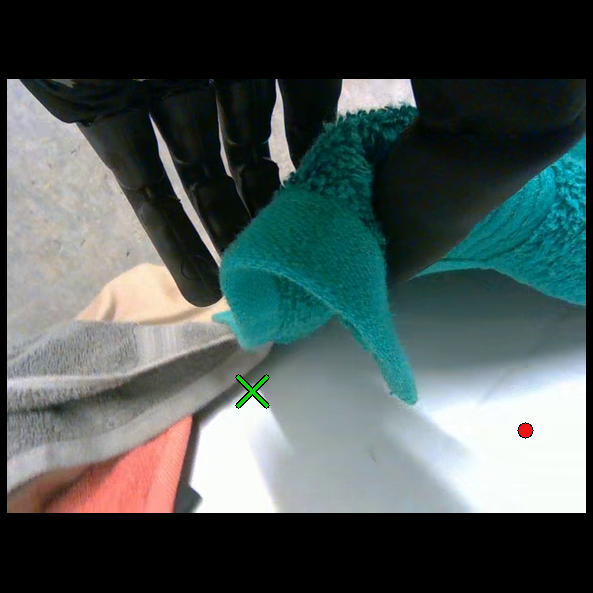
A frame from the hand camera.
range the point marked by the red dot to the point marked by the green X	17 centimeters.
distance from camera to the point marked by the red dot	16 centimeters.
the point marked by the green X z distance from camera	27 centimeters.
